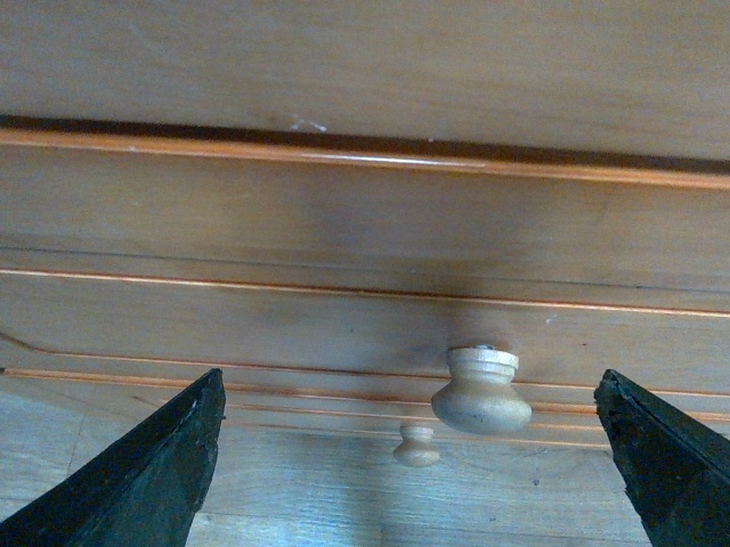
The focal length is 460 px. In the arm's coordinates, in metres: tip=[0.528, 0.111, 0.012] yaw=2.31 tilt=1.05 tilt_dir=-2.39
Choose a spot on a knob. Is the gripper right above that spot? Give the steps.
Knob: at (480, 403)
Going straight down, the gripper lands at: (380, 500)
Offset right in the picture ~ 0.019 m
Offset up in the picture ~ -0.003 m
Picture right, in the arm's axes = (cos(yaw), sin(yaw)) = (cos(2.31), sin(2.31)) = (-0.674, 0.739)
Picture up, in the arm's axes = (-sin(yaw), cos(yaw)) = (-0.739, -0.674)
Move = offset right * picture right + offset up * picture up = 0.019 * (-0.674, 0.739) + (-0.003) * (-0.739, -0.674) = (-0.011, 0.016) m
Target = tip + move = (0.528, 0.111) + (-0.011, 0.016) = (0.517, 0.127) m
Length of the move = sqrt((-0.011)**2 + 0.016**2) = 0.019 m
Lined up (within 0.02 m)? 0.019 < 0.02, so yes
